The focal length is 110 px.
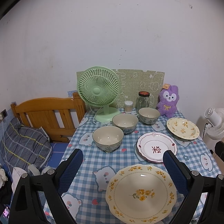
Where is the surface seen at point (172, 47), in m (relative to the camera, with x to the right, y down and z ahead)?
(0.384, -0.442, 0.530)

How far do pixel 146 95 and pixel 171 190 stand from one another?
1.724 feet

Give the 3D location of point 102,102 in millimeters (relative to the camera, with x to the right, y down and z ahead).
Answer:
(-51, -47, 536)

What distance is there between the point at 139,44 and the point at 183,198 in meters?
0.80

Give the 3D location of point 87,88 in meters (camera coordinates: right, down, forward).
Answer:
(-0.116, -0.111, 0.489)

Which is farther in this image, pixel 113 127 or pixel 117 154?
pixel 113 127

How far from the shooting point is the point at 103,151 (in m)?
0.43

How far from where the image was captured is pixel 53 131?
91.0cm

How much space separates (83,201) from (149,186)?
219 mm

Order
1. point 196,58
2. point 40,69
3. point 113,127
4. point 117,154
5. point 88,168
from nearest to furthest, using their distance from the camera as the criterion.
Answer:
point 88,168 < point 117,154 < point 113,127 < point 196,58 < point 40,69

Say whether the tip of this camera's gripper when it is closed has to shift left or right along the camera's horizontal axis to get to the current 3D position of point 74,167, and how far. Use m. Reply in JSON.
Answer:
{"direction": "left", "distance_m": 0.051}

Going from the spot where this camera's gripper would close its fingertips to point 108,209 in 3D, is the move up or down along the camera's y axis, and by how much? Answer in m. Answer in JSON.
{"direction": "down", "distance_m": 0.240}

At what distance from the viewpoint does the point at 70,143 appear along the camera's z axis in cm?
48.1

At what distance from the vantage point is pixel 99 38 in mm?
553

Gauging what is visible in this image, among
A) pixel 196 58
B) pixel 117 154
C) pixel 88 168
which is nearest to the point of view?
pixel 88 168

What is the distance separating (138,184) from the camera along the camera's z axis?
0.917ft

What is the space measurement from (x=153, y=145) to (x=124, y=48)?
0.58m

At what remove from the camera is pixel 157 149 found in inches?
16.12

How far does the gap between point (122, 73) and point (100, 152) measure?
19.44 inches

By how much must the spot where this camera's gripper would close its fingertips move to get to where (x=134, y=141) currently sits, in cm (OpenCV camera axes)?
(8.9, 9.2, 34.7)

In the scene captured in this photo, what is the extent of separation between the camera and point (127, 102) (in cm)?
68.7

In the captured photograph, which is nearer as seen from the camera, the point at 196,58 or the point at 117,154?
the point at 117,154

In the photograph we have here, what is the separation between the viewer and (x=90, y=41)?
0.56 m

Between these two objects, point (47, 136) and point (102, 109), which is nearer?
point (102, 109)

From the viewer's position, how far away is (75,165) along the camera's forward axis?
0.304ft

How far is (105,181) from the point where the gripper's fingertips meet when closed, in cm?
26.5

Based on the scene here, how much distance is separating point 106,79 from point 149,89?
0.36m
